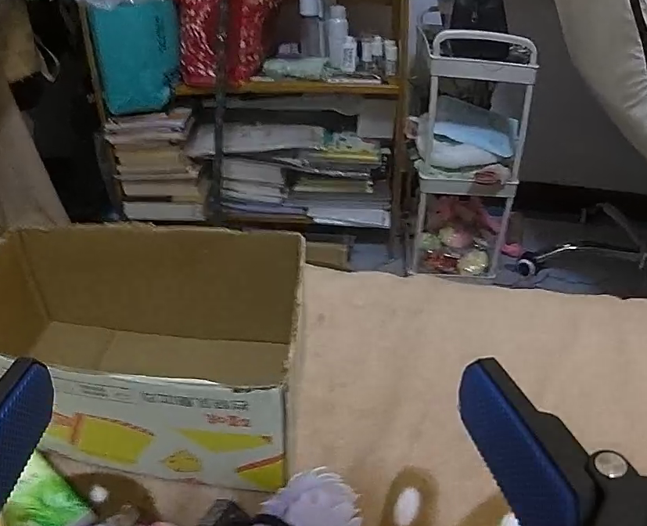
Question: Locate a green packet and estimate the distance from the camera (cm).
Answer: column 44, row 502, 24.4 centimeters

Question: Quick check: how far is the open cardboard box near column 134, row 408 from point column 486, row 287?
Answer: Approx. 36.3 centimeters.

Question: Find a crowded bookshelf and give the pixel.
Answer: column 254, row 85

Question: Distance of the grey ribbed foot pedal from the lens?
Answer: No grey ribbed foot pedal in this image.

